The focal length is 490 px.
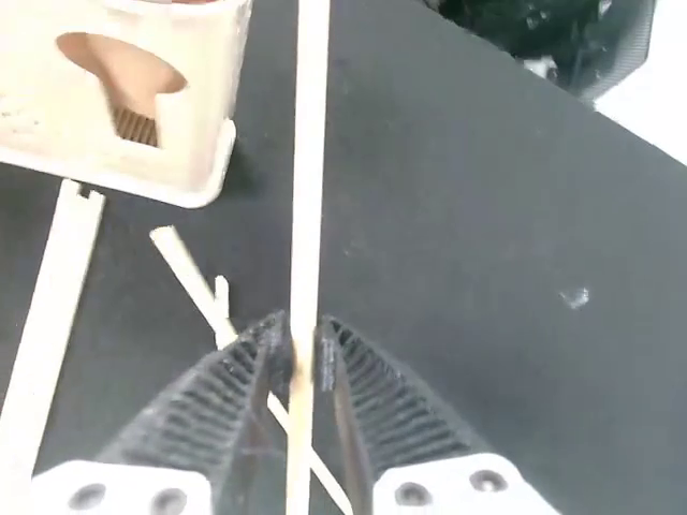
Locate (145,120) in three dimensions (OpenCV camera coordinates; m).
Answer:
(-0.090, -0.061, 0.231)

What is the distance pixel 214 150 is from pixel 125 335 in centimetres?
10.9

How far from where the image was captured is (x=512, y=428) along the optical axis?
0.302 meters

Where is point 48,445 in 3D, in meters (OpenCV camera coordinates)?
(-0.141, 0.096, 0.239)

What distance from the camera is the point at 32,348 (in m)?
0.248

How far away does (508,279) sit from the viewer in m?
0.329

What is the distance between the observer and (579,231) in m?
0.355

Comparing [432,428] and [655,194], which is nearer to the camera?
[432,428]

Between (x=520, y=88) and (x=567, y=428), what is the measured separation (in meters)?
0.247

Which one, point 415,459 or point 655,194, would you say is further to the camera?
point 655,194

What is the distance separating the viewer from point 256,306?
0.282 m

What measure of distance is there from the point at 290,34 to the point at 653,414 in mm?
357

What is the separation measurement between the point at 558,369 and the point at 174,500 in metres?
0.303

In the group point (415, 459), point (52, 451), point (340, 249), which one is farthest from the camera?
point (340, 249)

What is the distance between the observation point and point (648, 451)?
0.321 metres

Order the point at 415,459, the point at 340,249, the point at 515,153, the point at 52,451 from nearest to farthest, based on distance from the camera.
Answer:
the point at 415,459, the point at 52,451, the point at 340,249, the point at 515,153

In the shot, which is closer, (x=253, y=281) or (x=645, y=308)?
(x=253, y=281)

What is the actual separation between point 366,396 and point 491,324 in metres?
0.238

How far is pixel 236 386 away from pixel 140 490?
0.095ft

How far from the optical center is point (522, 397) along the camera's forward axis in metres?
0.309

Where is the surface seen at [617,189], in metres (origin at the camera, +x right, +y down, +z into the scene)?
(0.214, -0.046, 0.374)

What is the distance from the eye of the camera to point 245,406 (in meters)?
0.093

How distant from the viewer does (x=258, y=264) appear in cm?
28.9
